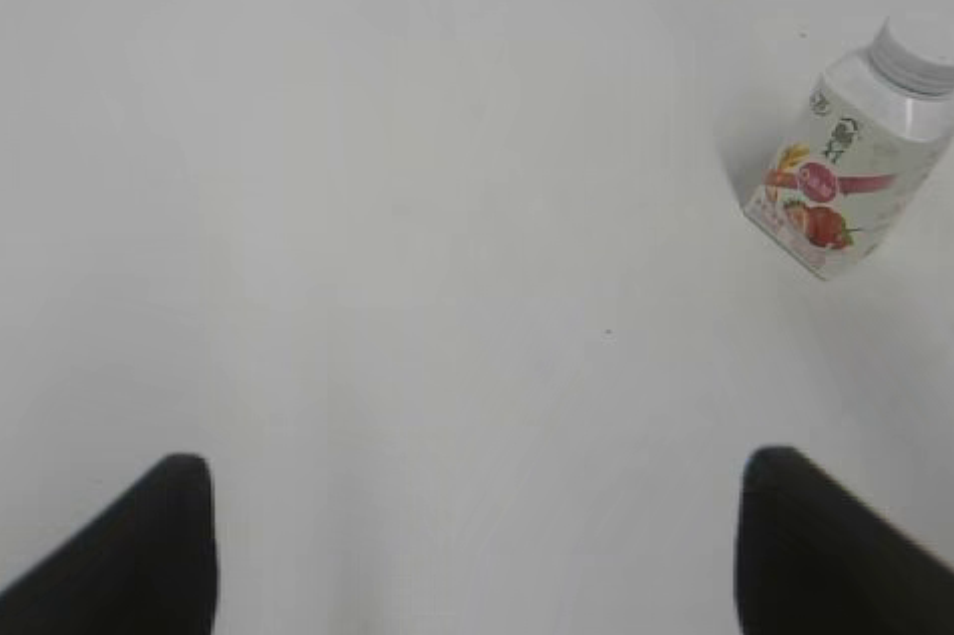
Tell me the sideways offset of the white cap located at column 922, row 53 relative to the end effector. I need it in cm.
Best guess: 18.8 cm to the right.
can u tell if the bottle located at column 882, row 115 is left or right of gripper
Easy: right.
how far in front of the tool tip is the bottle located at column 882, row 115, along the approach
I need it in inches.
12.4 in forward.
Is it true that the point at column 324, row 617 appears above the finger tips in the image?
No.
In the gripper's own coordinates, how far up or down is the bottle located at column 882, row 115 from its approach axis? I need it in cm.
The gripper should go 3.0 cm down.
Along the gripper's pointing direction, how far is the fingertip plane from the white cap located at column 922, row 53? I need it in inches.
Approximately 12.3 in.
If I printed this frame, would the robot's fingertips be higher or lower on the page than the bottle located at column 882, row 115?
In the frame, the robot's fingertips appear lower than the bottle located at column 882, row 115.
